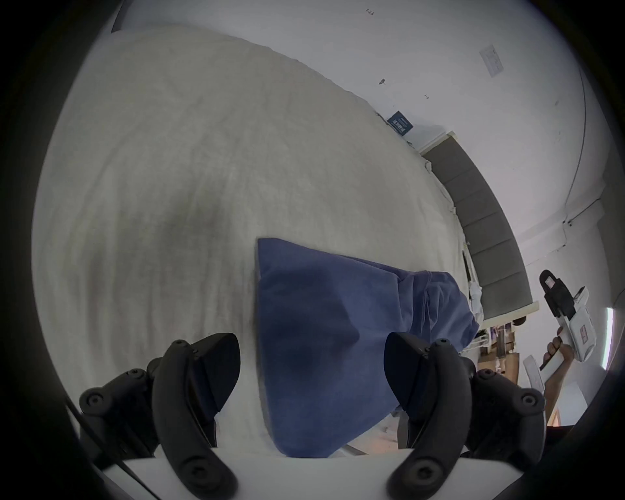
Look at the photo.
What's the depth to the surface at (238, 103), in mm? 183 mm
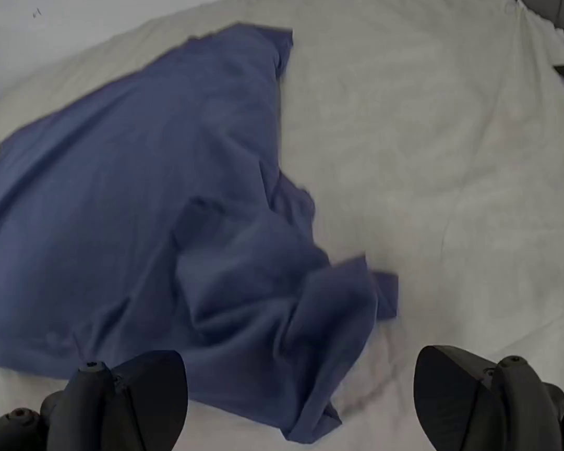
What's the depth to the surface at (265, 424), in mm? 147 mm
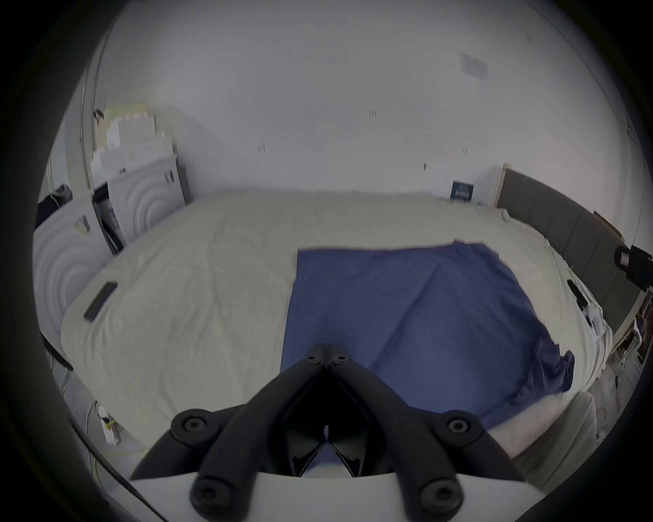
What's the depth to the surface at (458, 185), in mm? 1022 mm
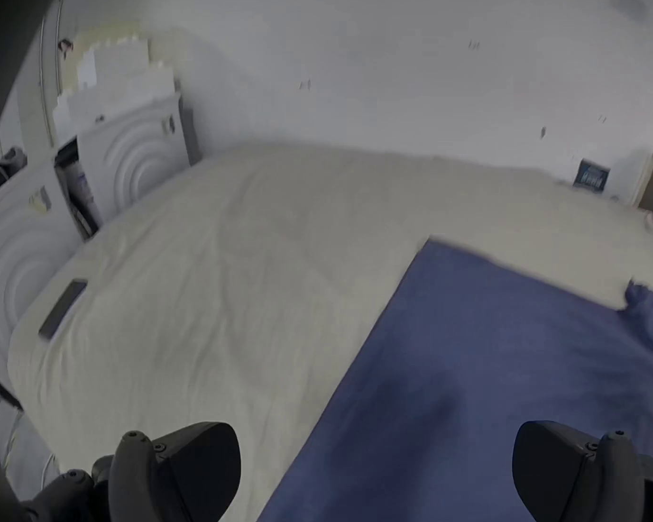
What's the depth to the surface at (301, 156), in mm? 946 mm
